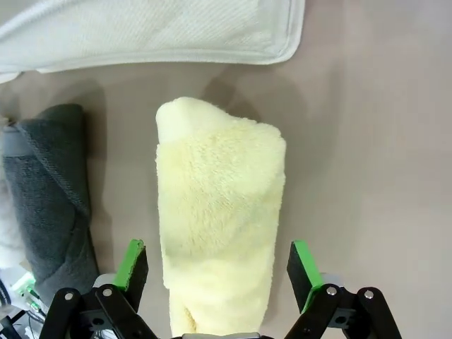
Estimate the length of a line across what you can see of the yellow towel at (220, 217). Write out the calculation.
Actual span ≈ 7.0 cm
Edges: (159, 216), (279, 218)
Span in the image = √((279 − 159)² + (218 − 216)²) = 120 px
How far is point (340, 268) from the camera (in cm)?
19.7
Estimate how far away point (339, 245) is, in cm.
19.1
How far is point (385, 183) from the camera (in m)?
0.168
